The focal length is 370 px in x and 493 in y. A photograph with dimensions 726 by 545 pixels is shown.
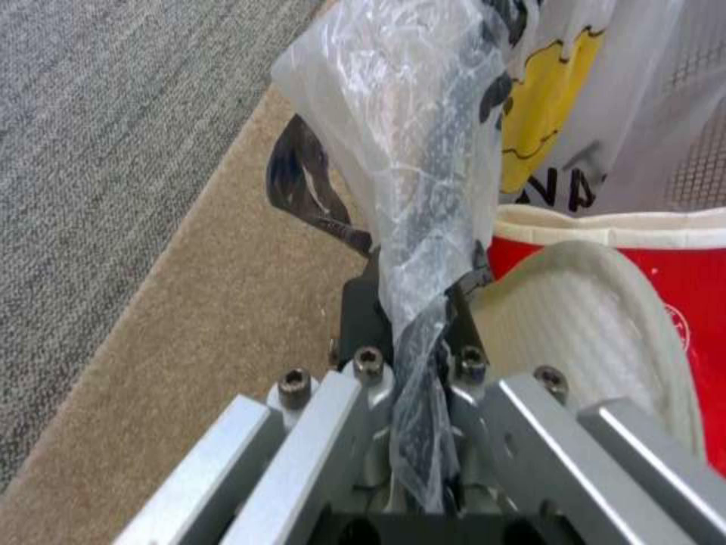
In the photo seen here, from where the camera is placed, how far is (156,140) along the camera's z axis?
1.265 feet

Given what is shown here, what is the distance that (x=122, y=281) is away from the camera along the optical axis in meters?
0.325

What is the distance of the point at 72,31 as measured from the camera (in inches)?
16.65

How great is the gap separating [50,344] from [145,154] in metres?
0.162

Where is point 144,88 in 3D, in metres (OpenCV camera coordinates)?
(-0.244, -0.156, 0.409)

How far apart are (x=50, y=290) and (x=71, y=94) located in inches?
7.03

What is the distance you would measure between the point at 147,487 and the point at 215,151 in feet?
0.817

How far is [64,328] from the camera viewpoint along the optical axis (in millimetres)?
302

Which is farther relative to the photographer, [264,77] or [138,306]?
[264,77]

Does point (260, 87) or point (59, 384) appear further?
point (260, 87)

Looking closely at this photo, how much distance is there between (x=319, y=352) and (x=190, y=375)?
0.353ft

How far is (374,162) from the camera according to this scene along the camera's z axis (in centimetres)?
11.5

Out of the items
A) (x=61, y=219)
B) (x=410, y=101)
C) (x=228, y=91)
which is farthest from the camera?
(x=228, y=91)

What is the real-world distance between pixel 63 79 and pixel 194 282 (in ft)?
0.811

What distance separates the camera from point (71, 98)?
38.7 centimetres

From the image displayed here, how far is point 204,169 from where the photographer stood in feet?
1.249

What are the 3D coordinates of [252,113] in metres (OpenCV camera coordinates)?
(-0.123, -0.136, 0.416)

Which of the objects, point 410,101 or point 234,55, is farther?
point 234,55

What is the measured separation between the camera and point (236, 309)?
1.077ft

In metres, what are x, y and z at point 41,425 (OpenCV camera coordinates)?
(-0.241, 0.086, 0.273)

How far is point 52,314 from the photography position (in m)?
0.304

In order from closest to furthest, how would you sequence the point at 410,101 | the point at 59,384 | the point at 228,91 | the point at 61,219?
the point at 410,101
the point at 59,384
the point at 61,219
the point at 228,91

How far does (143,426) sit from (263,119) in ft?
0.867
